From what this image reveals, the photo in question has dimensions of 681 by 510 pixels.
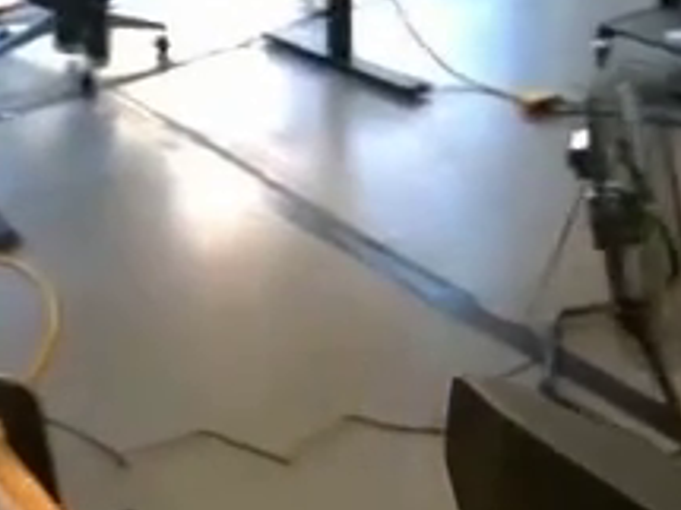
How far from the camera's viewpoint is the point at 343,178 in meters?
2.843

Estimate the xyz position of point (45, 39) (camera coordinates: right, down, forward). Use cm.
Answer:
(-112.2, -82.5, 377.1)

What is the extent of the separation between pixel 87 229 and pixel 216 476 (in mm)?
1006

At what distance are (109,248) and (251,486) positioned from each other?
92.0 centimetres

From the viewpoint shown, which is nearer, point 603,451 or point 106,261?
point 603,451

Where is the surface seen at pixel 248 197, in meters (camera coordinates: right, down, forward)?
(-0.254, -0.153, 2.752)

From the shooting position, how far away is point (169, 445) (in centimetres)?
190.4

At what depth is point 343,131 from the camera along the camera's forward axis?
3114 mm

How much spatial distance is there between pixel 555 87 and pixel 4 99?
1779 millimetres

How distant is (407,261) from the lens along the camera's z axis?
247.9 cm

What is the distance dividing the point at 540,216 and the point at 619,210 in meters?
0.833

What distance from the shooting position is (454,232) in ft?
8.526

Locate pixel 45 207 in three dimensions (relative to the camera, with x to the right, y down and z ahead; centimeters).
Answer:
(-80.7, -13.0, 272.0)

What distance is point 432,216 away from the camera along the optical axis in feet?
8.736

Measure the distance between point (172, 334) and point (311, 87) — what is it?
1457 mm

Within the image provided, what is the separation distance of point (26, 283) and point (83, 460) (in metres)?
0.666

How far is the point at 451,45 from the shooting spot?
367.5 centimetres

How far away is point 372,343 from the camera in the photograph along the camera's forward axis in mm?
2186

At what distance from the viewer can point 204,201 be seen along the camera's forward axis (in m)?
2.734
